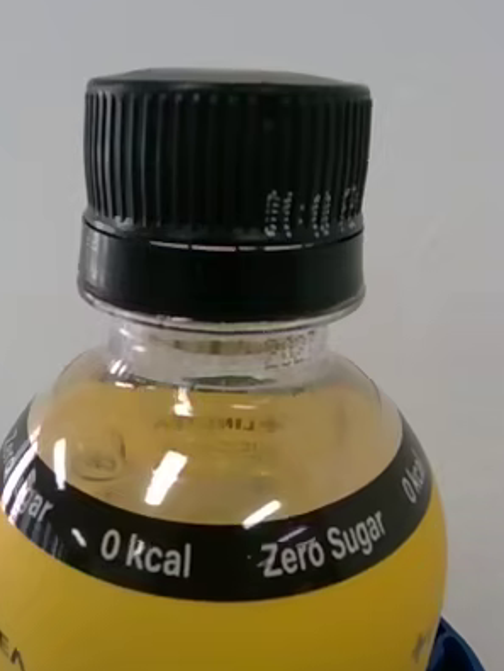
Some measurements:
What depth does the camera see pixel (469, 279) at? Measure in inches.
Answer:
I'd estimate 9.4 in.
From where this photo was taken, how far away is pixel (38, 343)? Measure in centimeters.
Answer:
Maybe 31.3 cm.
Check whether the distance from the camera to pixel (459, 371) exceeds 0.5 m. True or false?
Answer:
False.
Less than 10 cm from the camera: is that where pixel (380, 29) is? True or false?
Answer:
False.
